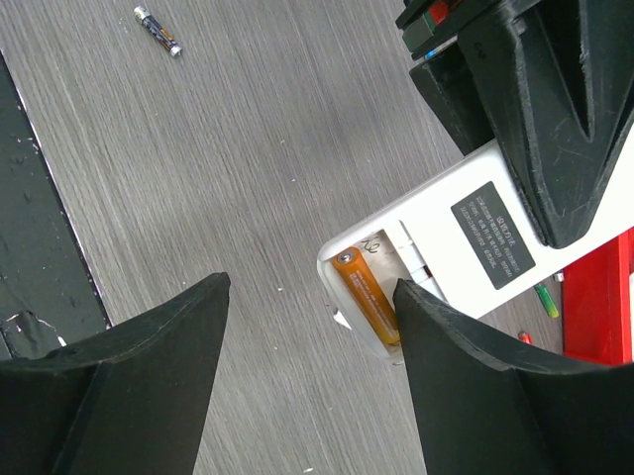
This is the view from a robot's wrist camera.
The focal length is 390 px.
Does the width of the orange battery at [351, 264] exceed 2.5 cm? No.
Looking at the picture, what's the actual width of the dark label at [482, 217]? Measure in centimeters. Looks like 1.6 cm.
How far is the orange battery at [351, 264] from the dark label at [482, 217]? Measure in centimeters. About 4.8 cm apart.
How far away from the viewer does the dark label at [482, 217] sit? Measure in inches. Somewhere near 5.2 in.
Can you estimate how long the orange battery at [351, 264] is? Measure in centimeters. I'd put the orange battery at [351, 264] at 4.0 cm.
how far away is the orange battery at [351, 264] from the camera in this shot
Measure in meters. The camera is 0.137 m from the orange battery at [351, 264].
